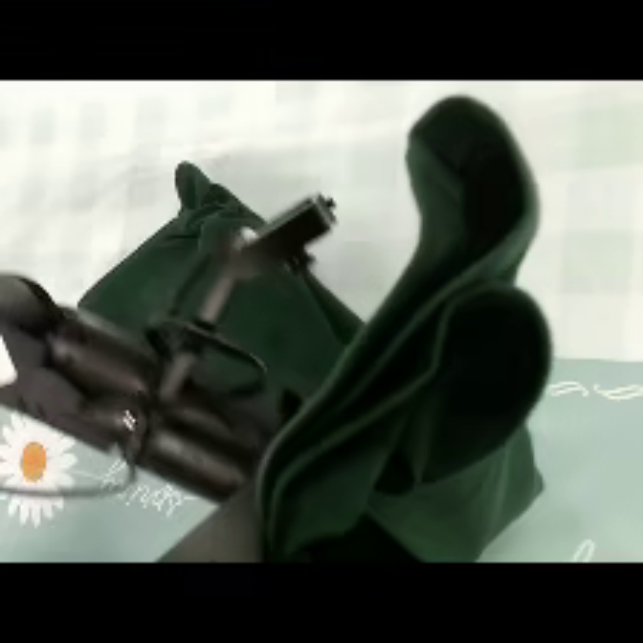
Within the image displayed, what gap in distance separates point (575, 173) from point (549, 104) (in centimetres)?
5.1

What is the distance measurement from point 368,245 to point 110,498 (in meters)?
0.318

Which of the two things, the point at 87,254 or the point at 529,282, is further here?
the point at 87,254

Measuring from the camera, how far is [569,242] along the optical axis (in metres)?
0.408

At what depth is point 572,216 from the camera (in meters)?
0.408

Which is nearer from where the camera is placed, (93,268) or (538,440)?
(538,440)

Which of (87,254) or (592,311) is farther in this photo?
(87,254)

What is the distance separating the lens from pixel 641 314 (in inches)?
15.07

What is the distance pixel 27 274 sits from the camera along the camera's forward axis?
673 millimetres

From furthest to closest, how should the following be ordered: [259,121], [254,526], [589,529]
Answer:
[259,121], [589,529], [254,526]

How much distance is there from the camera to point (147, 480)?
56.6 centimetres

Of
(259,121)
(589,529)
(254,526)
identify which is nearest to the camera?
(254,526)

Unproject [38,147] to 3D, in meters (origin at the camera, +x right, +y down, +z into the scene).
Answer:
(-0.247, -0.216, 0.678)

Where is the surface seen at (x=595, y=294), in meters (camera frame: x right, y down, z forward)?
(0.190, -0.038, 0.396)

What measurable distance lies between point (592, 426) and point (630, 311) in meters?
0.071

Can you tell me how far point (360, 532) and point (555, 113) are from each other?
372 millimetres

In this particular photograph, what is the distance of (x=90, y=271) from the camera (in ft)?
2.057

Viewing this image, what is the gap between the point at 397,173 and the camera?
1.550 feet

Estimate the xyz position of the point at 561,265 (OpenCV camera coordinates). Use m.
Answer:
(0.175, -0.057, 0.408)

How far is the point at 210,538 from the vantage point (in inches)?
5.59

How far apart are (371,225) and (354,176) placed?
0.138ft

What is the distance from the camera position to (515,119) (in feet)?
1.423

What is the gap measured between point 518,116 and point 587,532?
265 mm
